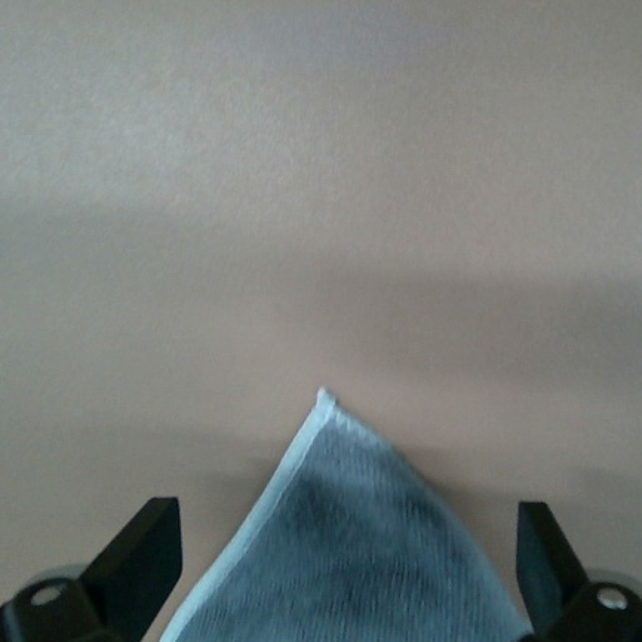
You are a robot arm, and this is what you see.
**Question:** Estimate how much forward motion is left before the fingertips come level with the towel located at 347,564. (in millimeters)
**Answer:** 12mm

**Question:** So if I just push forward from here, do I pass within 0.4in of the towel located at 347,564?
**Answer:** nope

